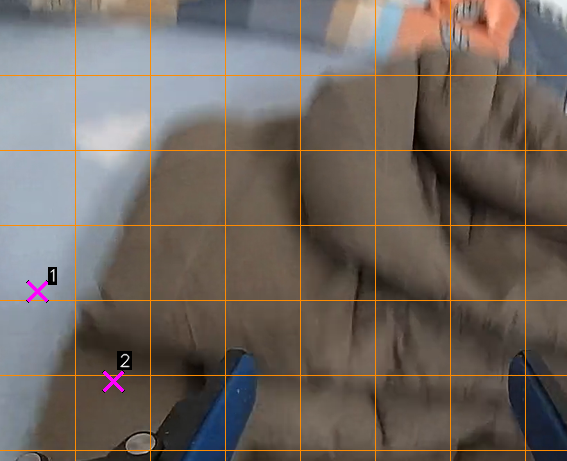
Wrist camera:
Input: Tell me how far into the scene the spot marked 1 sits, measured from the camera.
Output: 23.2 cm.
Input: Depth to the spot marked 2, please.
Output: 16.5 cm.
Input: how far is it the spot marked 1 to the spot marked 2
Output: 10.8 cm.
